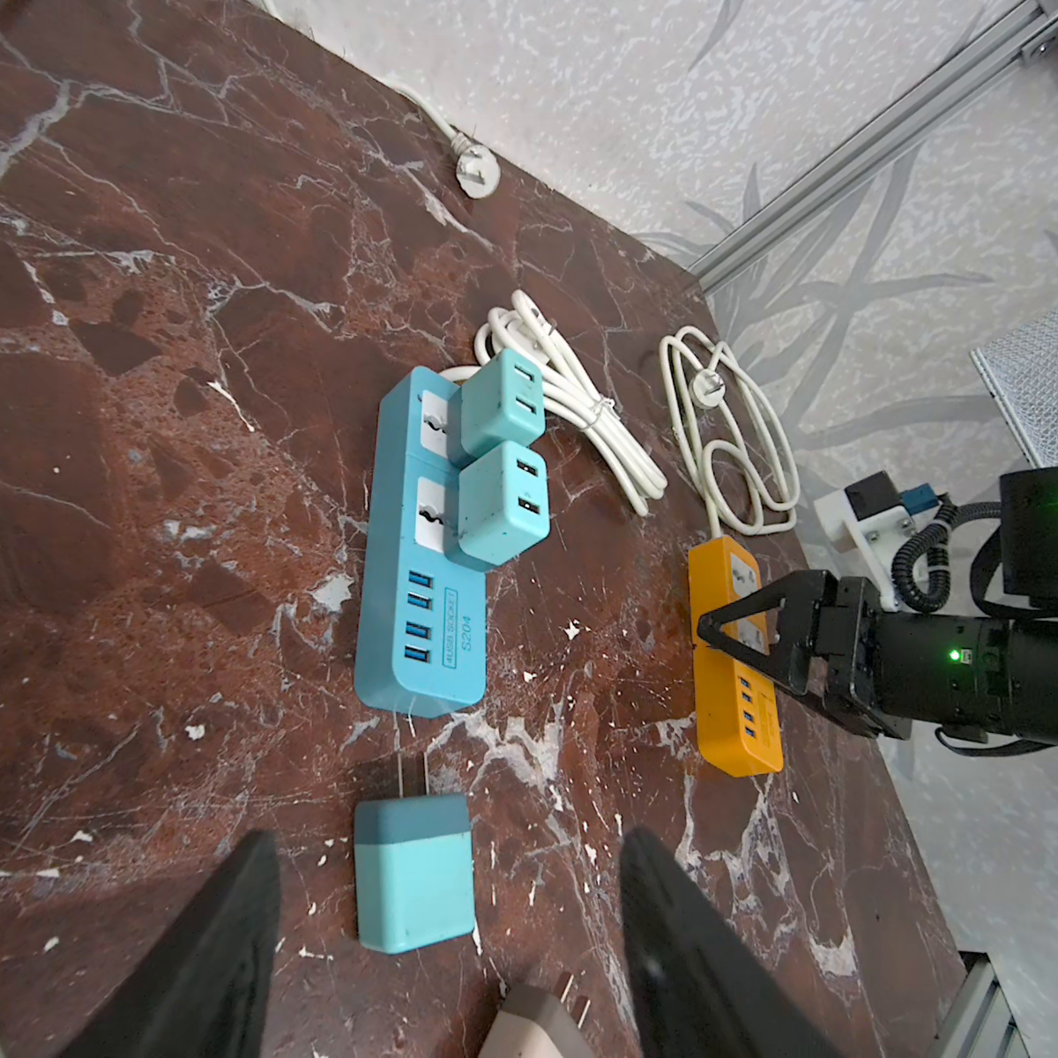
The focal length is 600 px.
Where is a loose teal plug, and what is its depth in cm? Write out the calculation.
Pixel: (414, 870)
Opposite edges: (356, 878), (474, 871)
Apparent size = sqrt((474 - 356)^2 + (878 - 871)^2) = 118 px
Actual size ≈ 4.5 cm
Depth = focal length * actual size / apparent size = 600 * 4.5 / 118 = 22.9 cm
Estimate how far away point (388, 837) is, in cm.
21.6
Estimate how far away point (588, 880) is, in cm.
29.8
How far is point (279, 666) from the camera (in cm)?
24.0
